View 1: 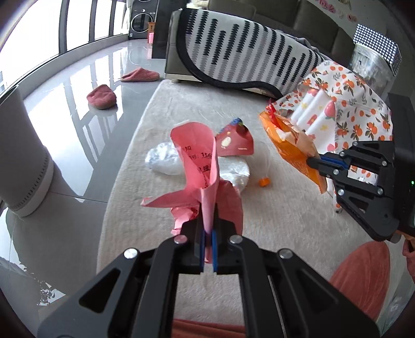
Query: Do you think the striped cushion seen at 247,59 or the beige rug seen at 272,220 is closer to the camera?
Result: beige rug
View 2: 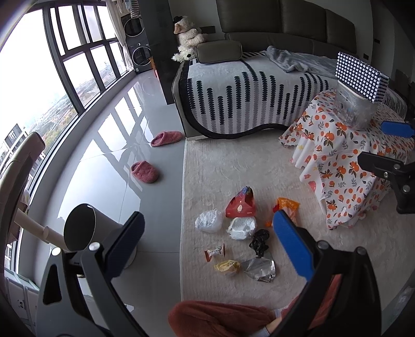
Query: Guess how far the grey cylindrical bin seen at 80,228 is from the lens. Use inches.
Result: 20.4
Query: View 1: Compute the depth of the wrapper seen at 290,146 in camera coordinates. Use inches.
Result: 6.7
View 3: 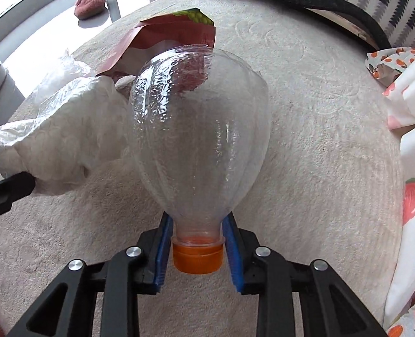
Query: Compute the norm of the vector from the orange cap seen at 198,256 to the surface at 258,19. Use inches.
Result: 18.8
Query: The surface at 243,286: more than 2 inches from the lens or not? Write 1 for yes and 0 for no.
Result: 1
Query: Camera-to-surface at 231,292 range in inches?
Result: 5.8
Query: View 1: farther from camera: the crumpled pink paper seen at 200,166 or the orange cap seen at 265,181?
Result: orange cap
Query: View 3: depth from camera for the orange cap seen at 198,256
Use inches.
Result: 3.7
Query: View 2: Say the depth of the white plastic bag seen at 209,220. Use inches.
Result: 24.9
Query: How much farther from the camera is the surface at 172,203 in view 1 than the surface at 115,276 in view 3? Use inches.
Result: 3.2
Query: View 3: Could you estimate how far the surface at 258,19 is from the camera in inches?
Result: 13.5
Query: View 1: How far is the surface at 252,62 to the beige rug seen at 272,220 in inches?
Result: 26.8
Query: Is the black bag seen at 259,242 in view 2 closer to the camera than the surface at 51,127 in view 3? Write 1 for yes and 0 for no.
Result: 0
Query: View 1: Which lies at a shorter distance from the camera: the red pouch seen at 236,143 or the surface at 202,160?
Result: surface at 202,160
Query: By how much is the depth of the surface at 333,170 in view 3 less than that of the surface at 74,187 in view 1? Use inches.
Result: 4.2
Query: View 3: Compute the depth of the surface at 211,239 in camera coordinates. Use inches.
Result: 3.9
